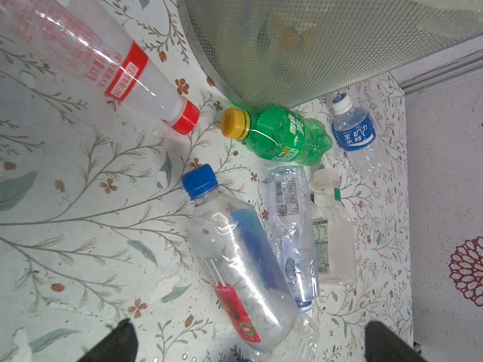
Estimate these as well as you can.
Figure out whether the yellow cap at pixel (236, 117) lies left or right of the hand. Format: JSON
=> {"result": "left"}
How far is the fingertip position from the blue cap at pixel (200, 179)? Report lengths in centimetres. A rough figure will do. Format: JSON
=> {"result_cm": 15}
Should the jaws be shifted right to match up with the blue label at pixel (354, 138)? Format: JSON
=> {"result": true}
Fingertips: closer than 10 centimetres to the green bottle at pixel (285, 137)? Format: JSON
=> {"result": false}
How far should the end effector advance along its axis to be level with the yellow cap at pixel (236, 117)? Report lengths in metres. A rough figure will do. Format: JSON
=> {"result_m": 0.20}
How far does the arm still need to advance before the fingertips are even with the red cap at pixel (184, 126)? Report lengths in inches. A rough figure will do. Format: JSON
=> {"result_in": 7}
